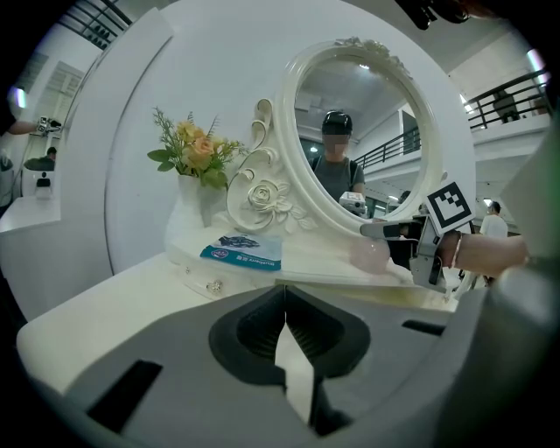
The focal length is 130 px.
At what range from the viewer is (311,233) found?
11.58 inches

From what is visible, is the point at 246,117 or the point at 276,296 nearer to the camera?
the point at 276,296

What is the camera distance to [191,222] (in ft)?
0.852

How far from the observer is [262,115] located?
10.03 inches

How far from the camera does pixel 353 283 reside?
7.40 inches

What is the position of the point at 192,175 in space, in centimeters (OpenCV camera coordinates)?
(-19.1, -10.2, 24.5)

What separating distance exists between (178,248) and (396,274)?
42.3 centimetres

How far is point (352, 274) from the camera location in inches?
8.07

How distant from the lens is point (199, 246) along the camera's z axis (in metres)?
0.184

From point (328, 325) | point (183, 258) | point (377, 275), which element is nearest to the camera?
point (328, 325)

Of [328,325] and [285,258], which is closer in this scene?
[328,325]

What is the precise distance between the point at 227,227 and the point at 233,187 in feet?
0.299

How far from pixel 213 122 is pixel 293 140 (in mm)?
228

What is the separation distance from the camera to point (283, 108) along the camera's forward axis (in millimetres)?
244

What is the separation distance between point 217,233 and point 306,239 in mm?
195

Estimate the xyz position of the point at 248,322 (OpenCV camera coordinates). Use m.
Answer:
(-0.018, 0.054, 0.060)

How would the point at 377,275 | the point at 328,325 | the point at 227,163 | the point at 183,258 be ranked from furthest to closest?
the point at 227,163, the point at 377,275, the point at 183,258, the point at 328,325

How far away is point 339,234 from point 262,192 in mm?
191

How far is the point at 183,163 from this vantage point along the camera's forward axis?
0.213 metres

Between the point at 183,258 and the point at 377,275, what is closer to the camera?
the point at 183,258

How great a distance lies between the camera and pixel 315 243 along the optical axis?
0.969 feet

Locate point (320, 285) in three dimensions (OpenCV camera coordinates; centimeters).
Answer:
(5.9, 9.6, 18.5)

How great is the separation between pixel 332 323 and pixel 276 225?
243mm
